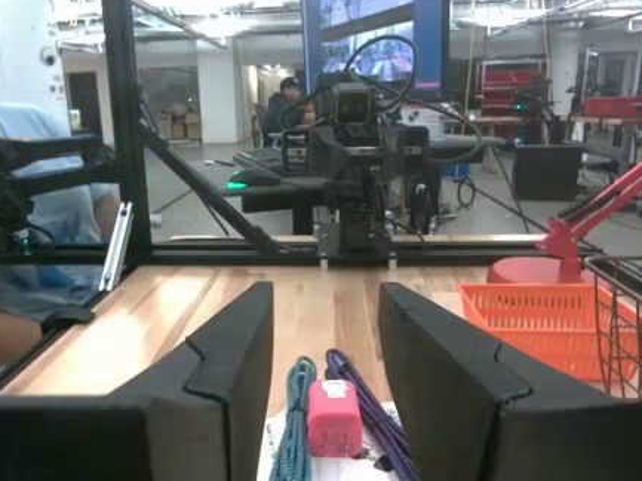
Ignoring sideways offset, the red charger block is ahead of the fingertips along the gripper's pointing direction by 5.8 inches.
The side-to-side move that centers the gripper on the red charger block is 0.9 inches to the right.
